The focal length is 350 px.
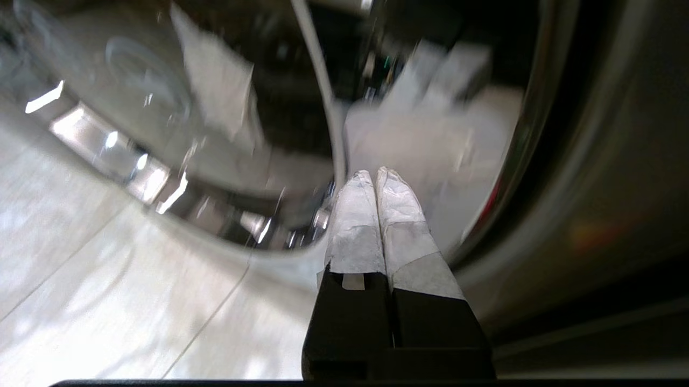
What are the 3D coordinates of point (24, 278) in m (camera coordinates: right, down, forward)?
(-0.630, 0.167, 0.675)

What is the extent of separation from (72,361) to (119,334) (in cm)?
8.1

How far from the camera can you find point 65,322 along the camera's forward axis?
0.64 meters

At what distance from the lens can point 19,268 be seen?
684mm

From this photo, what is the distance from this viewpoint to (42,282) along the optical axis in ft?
2.20

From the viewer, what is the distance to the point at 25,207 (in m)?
0.74

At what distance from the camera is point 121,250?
27.62 inches

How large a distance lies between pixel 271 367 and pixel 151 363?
0.694ft

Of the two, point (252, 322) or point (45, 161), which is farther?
point (45, 161)

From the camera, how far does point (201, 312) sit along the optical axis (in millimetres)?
649

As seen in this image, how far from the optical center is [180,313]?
0.65 meters

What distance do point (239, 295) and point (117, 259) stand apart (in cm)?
26.5

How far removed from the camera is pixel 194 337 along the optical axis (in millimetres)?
628

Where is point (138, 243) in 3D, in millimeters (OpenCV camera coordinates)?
(-427, 101, 709)

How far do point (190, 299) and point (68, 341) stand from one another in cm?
22.0

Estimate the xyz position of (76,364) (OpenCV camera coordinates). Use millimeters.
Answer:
(-474, 300, 605)

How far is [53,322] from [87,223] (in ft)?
0.65

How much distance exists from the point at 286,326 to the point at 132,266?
13.15 inches

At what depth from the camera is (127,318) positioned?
2.104 ft

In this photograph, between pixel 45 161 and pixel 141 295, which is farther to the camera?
pixel 45 161

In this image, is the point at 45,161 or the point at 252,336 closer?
the point at 252,336
